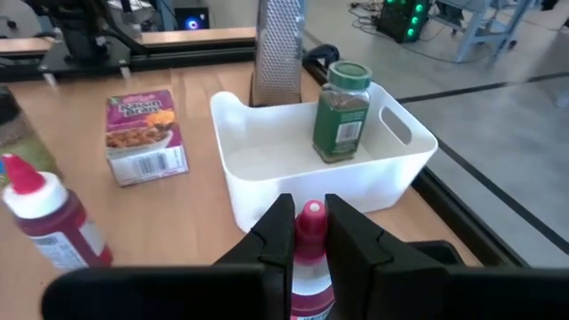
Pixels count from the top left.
If the red cap at pixel <27, 179> and the grater were towed in a line straight toward the camera, would the grater be in front?
Options: yes | no
=> no
To find the red cap at pixel <27, 179> in a copy of this photo rotated 180 degrees, should you look on the right or left?
Options: left | right
=> right
Tap the grater on its right side, camera view. Does the grater end up closer or farther, relative to the red cap at pixel <27, 179>?
Options: farther | closer
=> closer
Would `dist(the grater) > dist(the red cap at pixel <27, 179>)` evaluate to true, with dist measured from the camera?
Options: no | yes
=> yes
